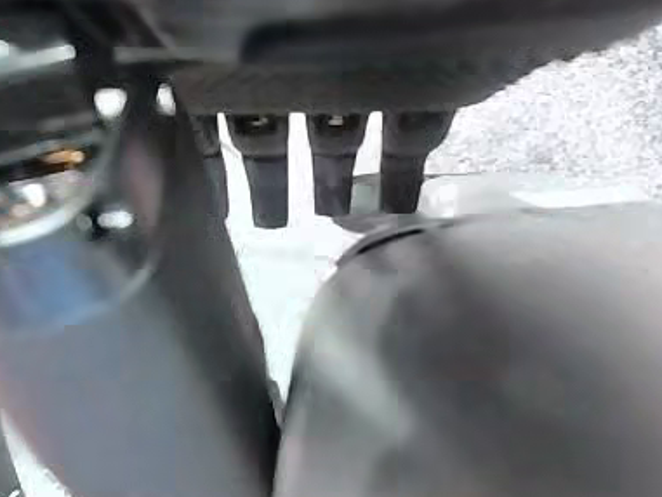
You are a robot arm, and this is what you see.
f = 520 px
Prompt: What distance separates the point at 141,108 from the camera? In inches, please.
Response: Looks like 2.3 in.

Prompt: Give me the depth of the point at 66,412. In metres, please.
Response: Depth: 0.067 m.

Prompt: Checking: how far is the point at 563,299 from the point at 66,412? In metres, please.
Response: 0.081 m or so.

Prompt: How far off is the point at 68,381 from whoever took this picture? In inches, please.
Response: About 2.5 in.

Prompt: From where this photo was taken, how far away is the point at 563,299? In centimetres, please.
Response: 9.4 cm from the camera.

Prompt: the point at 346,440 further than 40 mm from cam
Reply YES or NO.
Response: YES.

